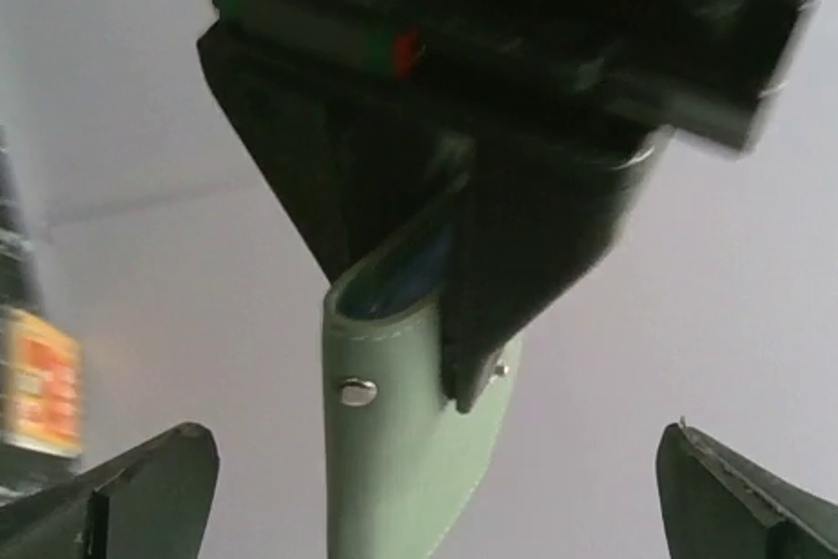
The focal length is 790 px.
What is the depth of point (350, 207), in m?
0.129
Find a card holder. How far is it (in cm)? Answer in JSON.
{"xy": [407, 447], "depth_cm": 15.6}
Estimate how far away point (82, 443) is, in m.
0.721
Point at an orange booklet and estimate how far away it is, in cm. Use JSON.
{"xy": [42, 402], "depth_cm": 65.3}
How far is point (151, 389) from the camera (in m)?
0.721
